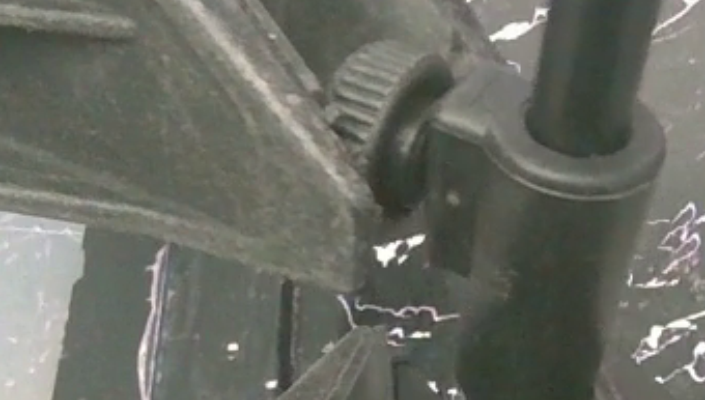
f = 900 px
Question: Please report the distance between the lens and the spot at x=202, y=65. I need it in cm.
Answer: 9.5 cm.

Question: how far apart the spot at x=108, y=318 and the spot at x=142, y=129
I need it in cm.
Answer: 35.5 cm.

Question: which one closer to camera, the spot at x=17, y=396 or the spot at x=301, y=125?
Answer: The spot at x=301, y=125.

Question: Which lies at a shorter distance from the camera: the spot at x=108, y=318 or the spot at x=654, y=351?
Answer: The spot at x=654, y=351.

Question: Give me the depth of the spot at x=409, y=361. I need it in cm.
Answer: 34.8 cm.

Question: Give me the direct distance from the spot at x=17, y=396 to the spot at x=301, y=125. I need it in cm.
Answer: 39.9 cm.

